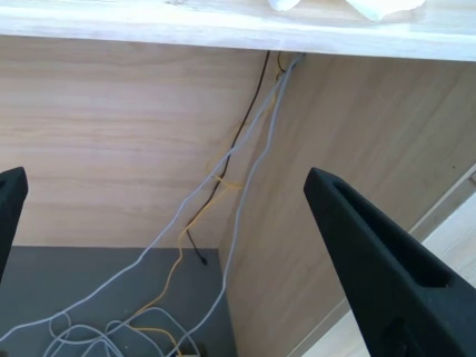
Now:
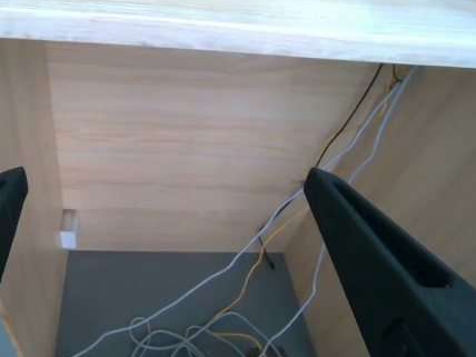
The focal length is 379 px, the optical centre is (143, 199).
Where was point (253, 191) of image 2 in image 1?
[172, 186]
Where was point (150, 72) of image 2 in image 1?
[39, 65]
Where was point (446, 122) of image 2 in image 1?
[317, 112]
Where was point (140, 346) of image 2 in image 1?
[57, 340]
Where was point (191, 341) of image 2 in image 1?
[109, 336]
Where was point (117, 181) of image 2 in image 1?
[32, 175]
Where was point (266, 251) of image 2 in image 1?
[196, 247]
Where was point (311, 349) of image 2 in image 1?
[232, 345]
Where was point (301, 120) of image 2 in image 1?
[203, 113]
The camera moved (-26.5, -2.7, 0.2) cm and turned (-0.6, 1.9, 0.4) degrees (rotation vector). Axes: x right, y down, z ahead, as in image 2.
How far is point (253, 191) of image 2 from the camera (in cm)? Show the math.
In image 1: (172, 186)
Lens distortion: small
With the camera's turn undone = (172, 186) rotated by (0.6, -1.9, -0.4) degrees = (159, 182)
Disparity in x = 159 - 253 = -94 px
Pixels from centre = 159 - 143 = 16 px
Depth = (focal length * move right - pixels from centre * move ahead) / disparity = (379 * (-26.5) - 16 * 0.2) / (-94) = (-10043.5 - 3.2) / (-94) = -10046.7 / (-94) = 106.9 cm
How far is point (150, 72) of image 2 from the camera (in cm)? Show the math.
In image 1: (39, 65)
Lens distortion: small
With the camera's turn undone = (39, 65) rotated by (0.6, -1.9, -0.4) degrees = (24, 60)
Disparity in x = 24 - 150 = -126 px
Pixels from centre = 24 - 143 = -119 px
Depth = (focal length * move right - pixels from centre * move ahead) / disparity = (379 * (-26.5) - (-119) * 0.2) / (-126) = (-10043.5 - (-23.8)) / (-126) = -10019.7 / (-126) = 79.5 cm
